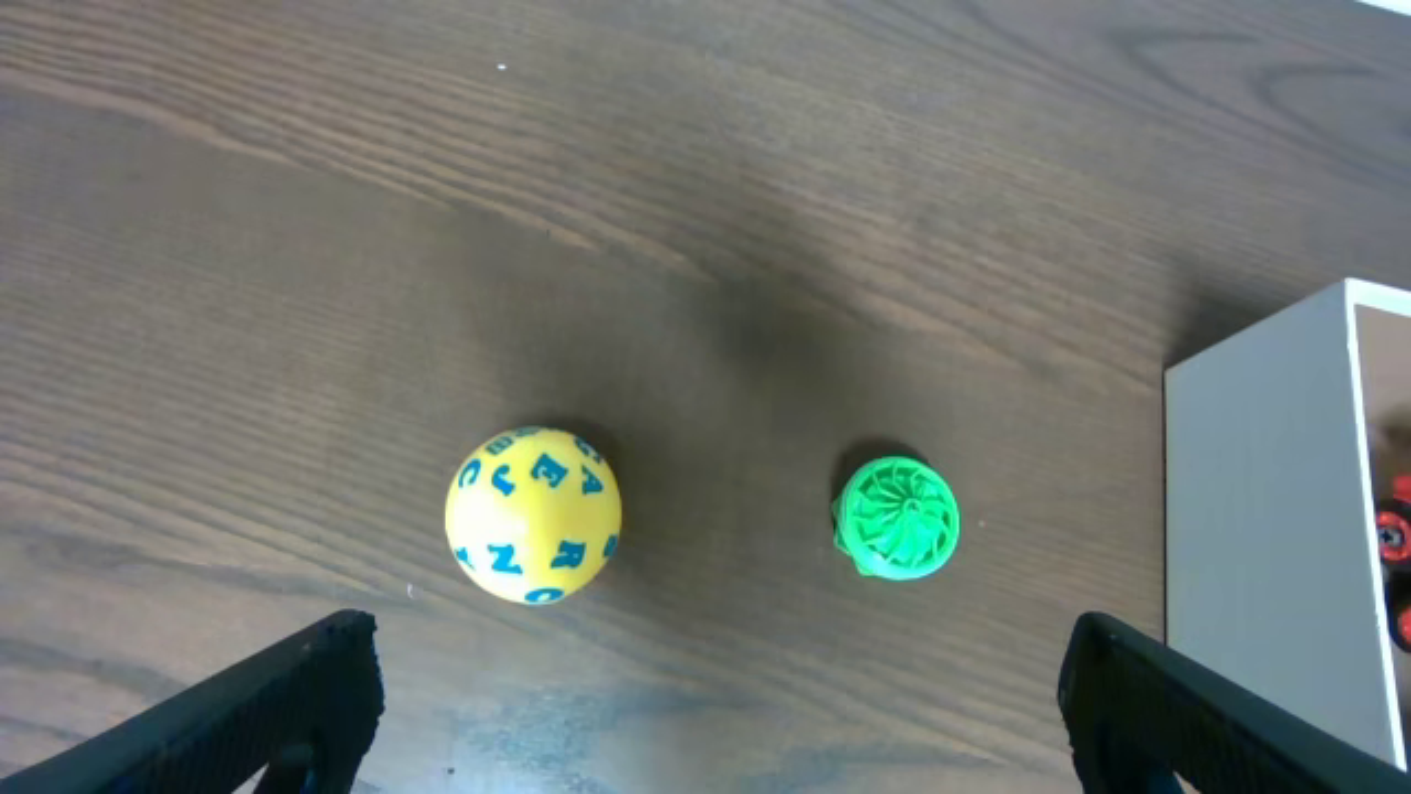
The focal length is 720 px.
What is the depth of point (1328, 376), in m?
0.271
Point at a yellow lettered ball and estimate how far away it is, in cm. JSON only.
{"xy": [532, 499], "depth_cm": 24.8}
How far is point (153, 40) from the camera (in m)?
0.368
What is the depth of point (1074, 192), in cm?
40.2
